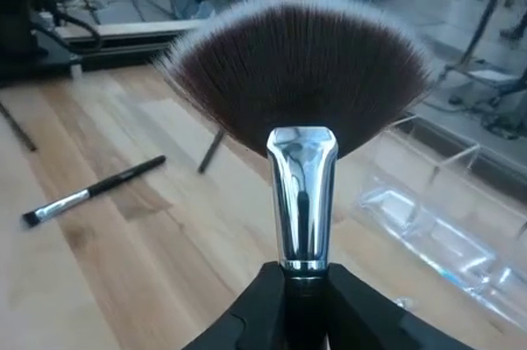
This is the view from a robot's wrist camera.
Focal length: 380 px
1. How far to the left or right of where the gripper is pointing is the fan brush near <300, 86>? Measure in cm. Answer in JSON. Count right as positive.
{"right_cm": -0.2}
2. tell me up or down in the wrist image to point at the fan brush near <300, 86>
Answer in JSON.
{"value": "up"}
